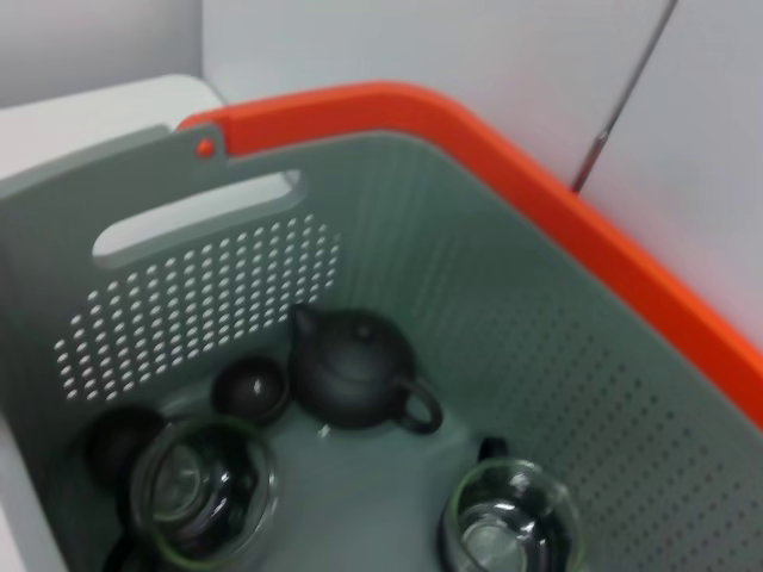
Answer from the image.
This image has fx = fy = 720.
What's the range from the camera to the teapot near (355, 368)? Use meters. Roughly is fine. Close to 0.45 meters.
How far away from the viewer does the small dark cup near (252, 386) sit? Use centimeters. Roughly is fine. About 45 centimeters from the camera.
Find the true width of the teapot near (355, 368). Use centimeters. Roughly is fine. Something like 8 centimeters.
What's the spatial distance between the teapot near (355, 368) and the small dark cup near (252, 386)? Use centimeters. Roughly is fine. Looks like 6 centimeters.
